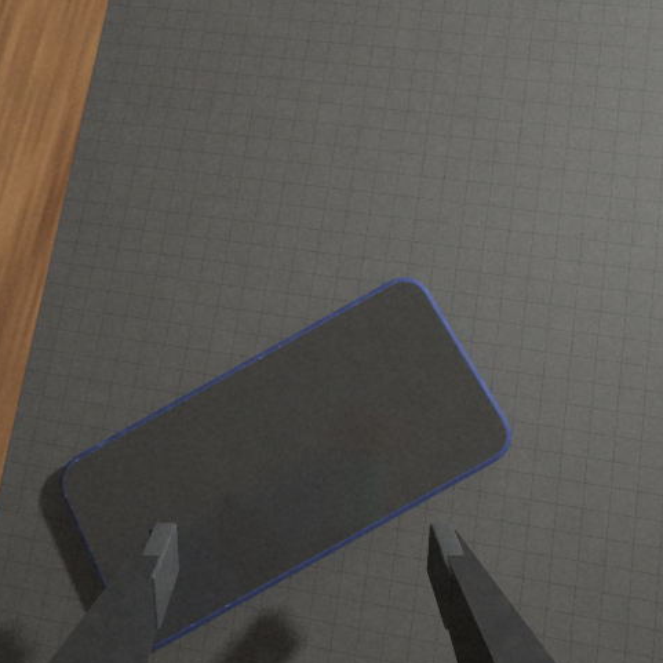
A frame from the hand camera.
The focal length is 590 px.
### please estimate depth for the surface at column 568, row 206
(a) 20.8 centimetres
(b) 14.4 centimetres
(a)

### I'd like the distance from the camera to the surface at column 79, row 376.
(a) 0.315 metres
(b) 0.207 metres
(b)

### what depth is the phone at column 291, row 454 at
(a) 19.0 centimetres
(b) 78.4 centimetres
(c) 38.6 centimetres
(a)

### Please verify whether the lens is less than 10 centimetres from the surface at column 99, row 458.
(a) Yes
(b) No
(b)

